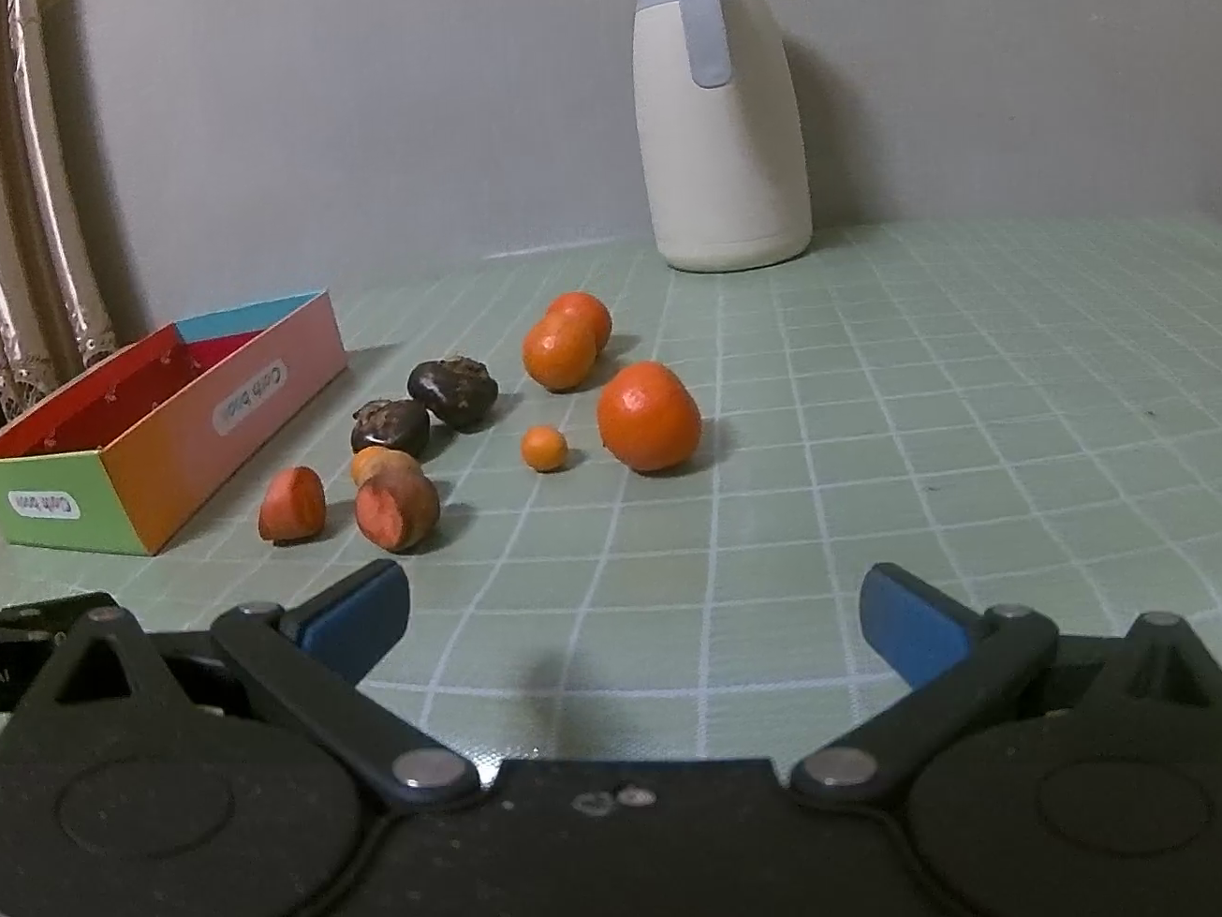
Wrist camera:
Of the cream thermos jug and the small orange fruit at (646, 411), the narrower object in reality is the small orange fruit.
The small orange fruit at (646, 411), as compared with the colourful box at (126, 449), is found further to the right in the image.
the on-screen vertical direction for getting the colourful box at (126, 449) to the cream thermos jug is up
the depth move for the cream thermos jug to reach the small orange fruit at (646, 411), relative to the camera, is closer
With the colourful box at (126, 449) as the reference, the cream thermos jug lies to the right in the picture.
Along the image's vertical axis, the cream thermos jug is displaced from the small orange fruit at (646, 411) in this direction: up.
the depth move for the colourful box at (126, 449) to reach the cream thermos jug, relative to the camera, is farther
